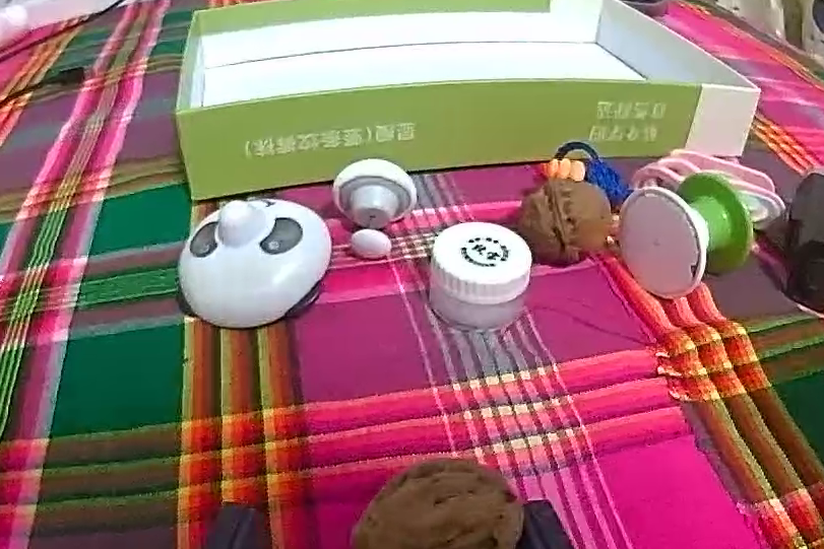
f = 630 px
Using pixel coordinates with the origin at the top-left corner, does the green spool near 687,232 have a smaller x value than the white jar near 479,278? No
Would rotating the camera to the left push the green spool near 687,232 further from the centre of view? Yes
